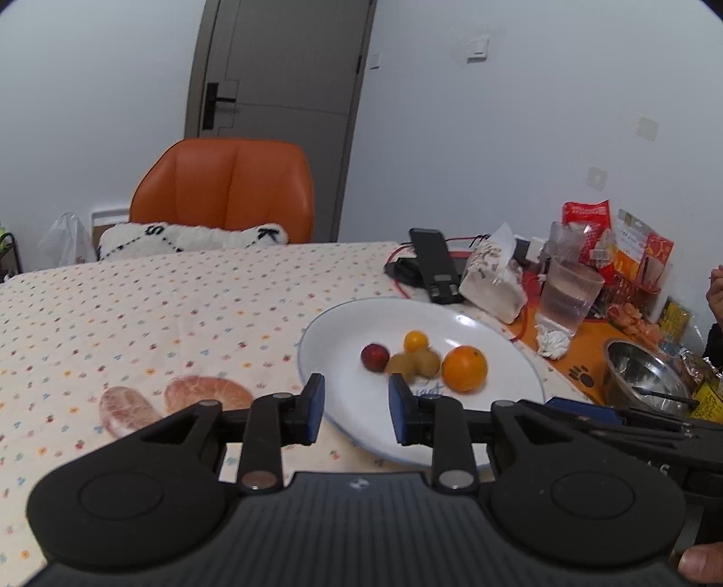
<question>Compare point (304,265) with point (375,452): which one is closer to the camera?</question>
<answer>Point (375,452)</answer>
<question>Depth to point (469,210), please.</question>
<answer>1.065m</answer>
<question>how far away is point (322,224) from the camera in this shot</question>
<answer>1.884m</answer>
